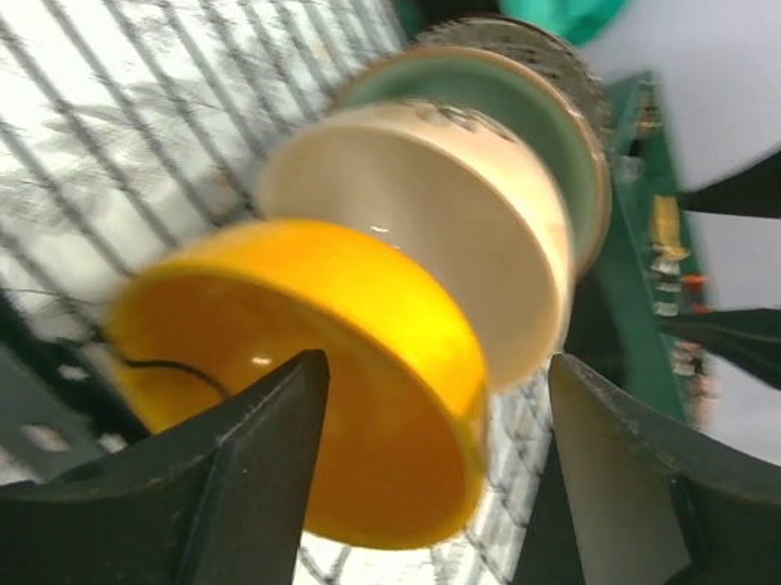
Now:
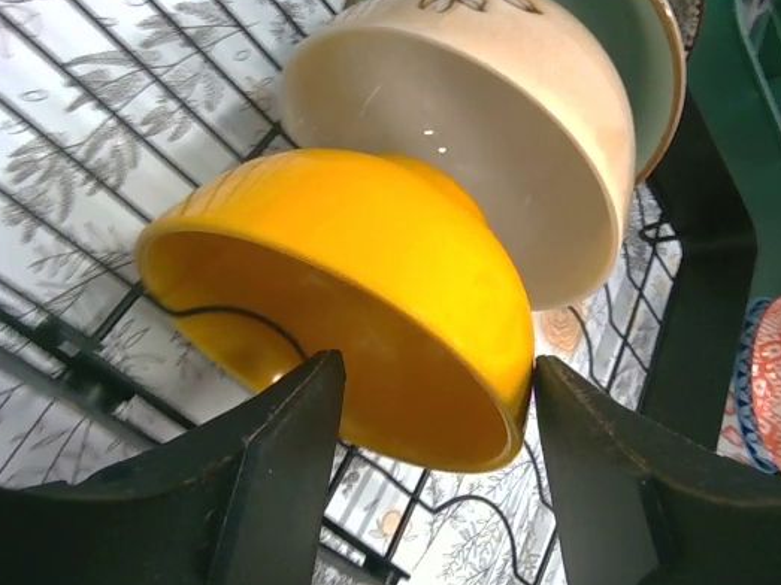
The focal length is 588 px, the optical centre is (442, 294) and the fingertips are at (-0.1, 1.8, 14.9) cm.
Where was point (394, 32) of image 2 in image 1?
[403, 133]
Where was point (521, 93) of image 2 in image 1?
[500, 197]
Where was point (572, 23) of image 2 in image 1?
[531, 151]
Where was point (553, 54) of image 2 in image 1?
[521, 171]
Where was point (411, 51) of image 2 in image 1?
[412, 153]
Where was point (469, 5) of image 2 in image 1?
[460, 124]
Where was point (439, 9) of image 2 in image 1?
[438, 123]
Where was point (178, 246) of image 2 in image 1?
[175, 290]
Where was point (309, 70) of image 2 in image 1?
[304, 155]
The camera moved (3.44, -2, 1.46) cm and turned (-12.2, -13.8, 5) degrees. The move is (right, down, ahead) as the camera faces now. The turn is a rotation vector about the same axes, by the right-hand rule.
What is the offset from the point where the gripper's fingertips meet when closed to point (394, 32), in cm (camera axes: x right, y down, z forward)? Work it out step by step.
Match in image 1: (403, 133)
Lens distortion: small
With the camera's turn undone = (403, 133) rotated by (12.2, 13.8, -5) degrees = (528, -17)
Shift in x = 528 - 394 = 134 px
Pixels from centre = 528 - 442 = 86 px
Depth = (focal length · move right - pixels from centre · move ahead) / shift = (588 · 3.44 - 86 · 1.46) / 134 = (2022.72 - 125.56) / 134 = 1897.16 / 134 = 14.2 cm
Right of the camera = (x - centre x) · depth / focal length = (394 - 442) · 14.2 / 588 = -1.2 cm
Down from the camera = (y - centre y) · depth / focal length = (32 - 294) · 14.2 / 588 = -6.3 cm
Offset = (right, down, depth) - fingertips = (-1.2, -6.3, 14.2) - (-0.1, 1.8, 14.9) = (-1.1, -8.1, -0.7) cm
Between the fingers? no
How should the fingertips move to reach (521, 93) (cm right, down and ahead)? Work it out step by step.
Match in image 1: (500, 197)
Lens distortion: small
With the camera's turn undone = (500, 197) rotated by (12.2, 13.8, -5) degrees = (643, 39)
Shift in x = 643 - 521 = 122 px
Pixels from centre = 643 - 442 = 201 px
Depth = (focal length · move right - pixels from centre · move ahead) / shift = (588 · 3.44 - 201 · 1.46) / 122 = (2022.72 - 293.46) / 122 = 1729.26 / 122 = 14.2 cm
Right of the camera = (x - centre x) · depth / focal length = (521 - 442) · 14.2 / 588 = 1.9 cm
Down from the camera = (y - centre y) · depth / focal length = (93 - 294) · 14.2 / 588 = -4.9 cm
Offset = (right, down, depth) - fingertips = (1.9, -4.9, 14.2) - (-0.1, 1.8, 14.9) = (2.0, -6.7, -0.7) cm
Between the fingers? no
